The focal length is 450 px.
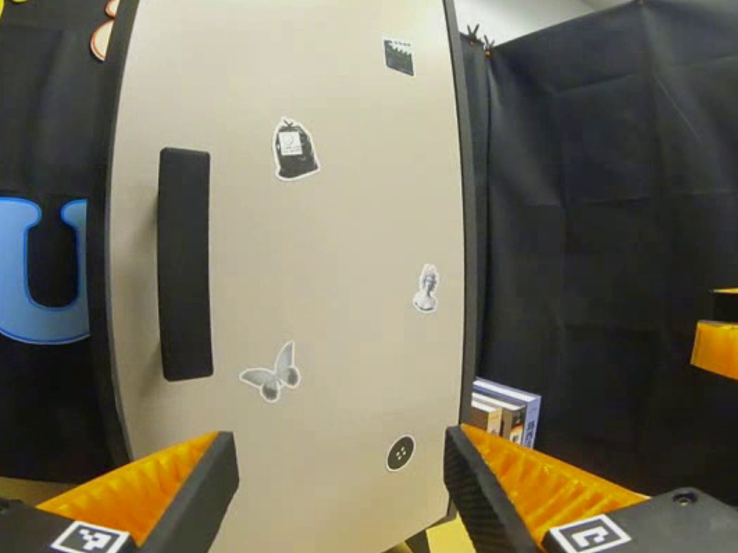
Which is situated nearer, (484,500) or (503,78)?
(484,500)

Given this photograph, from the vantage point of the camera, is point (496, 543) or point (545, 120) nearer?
point (496, 543)

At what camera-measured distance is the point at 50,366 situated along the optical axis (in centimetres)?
68.4

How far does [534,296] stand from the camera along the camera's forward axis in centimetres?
139.7

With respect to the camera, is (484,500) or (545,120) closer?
(484,500)

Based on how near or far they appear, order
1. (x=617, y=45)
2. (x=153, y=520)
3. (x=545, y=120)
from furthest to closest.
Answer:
(x=545, y=120), (x=617, y=45), (x=153, y=520)

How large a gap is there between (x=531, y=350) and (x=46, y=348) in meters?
1.364

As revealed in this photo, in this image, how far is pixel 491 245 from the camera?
1525 millimetres

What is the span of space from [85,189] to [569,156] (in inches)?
52.76

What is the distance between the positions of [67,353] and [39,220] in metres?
0.296

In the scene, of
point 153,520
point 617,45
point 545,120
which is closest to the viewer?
point 153,520

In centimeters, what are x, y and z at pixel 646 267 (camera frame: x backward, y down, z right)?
(-110.0, -0.4, 79.8)

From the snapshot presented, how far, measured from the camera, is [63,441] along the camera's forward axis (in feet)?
2.279

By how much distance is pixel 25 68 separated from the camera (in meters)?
0.603

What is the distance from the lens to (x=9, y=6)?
541mm

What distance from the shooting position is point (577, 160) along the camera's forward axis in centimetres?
125.1

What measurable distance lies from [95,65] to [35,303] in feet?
1.867

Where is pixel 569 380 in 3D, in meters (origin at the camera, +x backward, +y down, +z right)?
(-1.293, 0.390, 0.639)

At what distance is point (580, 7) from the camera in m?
1.919

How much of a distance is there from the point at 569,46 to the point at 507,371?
128.5cm

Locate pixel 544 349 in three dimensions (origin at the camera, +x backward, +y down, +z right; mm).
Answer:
(-1366, 282, 573)

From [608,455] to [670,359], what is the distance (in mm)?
398

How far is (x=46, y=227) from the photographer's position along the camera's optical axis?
2.201 ft
